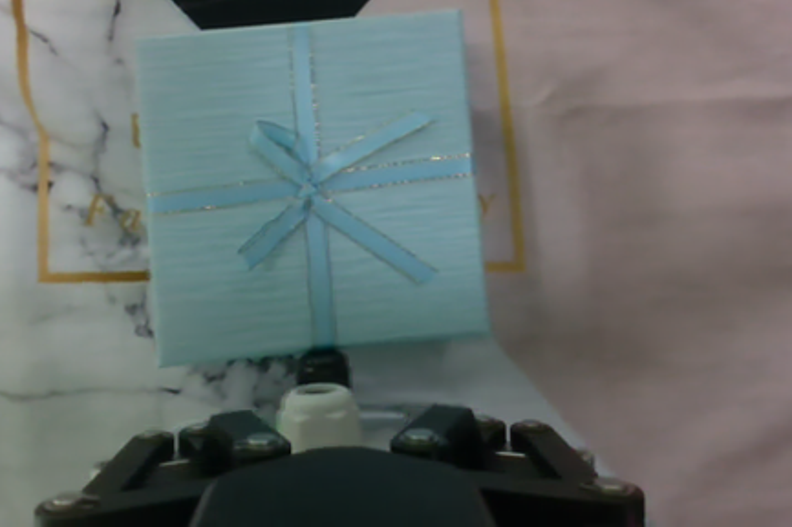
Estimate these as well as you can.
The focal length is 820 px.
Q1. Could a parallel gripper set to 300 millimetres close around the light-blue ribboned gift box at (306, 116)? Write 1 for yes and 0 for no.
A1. 1

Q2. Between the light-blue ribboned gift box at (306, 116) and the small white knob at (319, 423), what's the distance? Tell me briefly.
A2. 152 millimetres or so.

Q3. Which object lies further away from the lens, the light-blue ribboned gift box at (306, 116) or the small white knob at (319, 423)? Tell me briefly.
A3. The light-blue ribboned gift box sits farther back.

